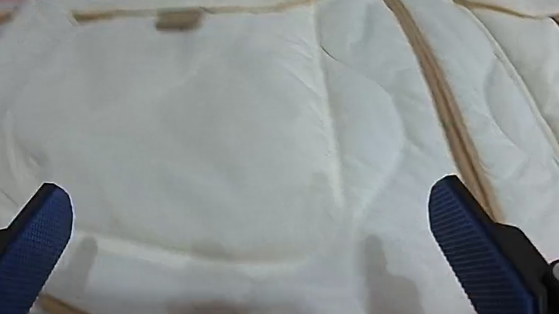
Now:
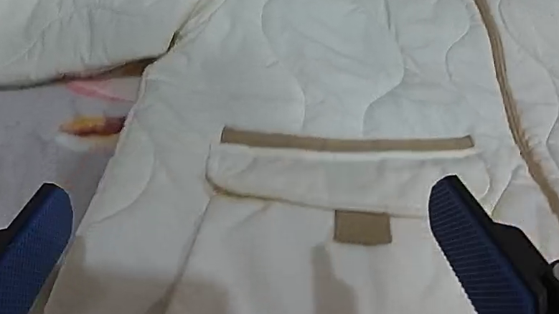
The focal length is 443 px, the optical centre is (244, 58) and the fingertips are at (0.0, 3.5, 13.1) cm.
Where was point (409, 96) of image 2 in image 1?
out of view
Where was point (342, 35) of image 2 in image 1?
out of view
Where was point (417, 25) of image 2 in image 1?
out of view
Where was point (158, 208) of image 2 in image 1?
[34, 35]
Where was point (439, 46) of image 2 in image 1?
out of view
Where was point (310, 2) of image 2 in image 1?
out of view
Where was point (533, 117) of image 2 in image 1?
out of view
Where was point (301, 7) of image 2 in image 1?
out of view
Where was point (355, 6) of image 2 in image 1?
out of view
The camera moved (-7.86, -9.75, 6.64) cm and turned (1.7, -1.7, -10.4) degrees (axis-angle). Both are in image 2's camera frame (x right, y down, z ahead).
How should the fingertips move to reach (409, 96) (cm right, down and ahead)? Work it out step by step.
Same point in image 1: out of view, so can't triangulate
Depth ≈ 27.1 cm
Right of the camera ≈ 10.6 cm
Down from the camera ≈ 2.4 cm
From the fingertips = (right, down, depth) - fingertips = (10.6, 2.4, 27.1) - (0.0, 3.5, 13.1) = (10.6, -1.1, 14.0) cm
Would the fingertips close on that exact spot? no
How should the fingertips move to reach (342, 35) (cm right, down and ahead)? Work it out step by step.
Same point in image 1: out of view, so can't triangulate
Depth ≈ 30.3 cm
Right of the camera ≈ 6.9 cm
Down from the camera ≈ -1.6 cm
From the fingertips = (right, down, depth) - fingertips = (6.9, -1.6, 30.3) - (0.0, 3.5, 13.1) = (6.9, -5.1, 17.2) cm
Would the fingertips close on that exact spot? no
